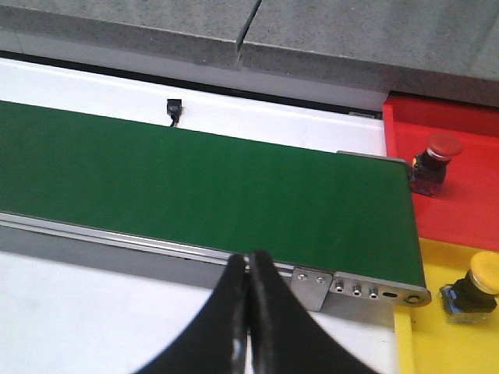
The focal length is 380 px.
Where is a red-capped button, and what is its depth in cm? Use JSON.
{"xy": [446, 144], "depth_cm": 42.9}
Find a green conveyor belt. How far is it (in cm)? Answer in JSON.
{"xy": [326, 210], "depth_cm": 36.7}
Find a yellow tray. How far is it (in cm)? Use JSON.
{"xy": [433, 346], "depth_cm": 35.3}
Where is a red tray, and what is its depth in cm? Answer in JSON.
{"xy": [461, 216], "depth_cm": 45.8}
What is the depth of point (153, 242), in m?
0.337
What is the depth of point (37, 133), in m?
0.418
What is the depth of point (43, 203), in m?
0.355
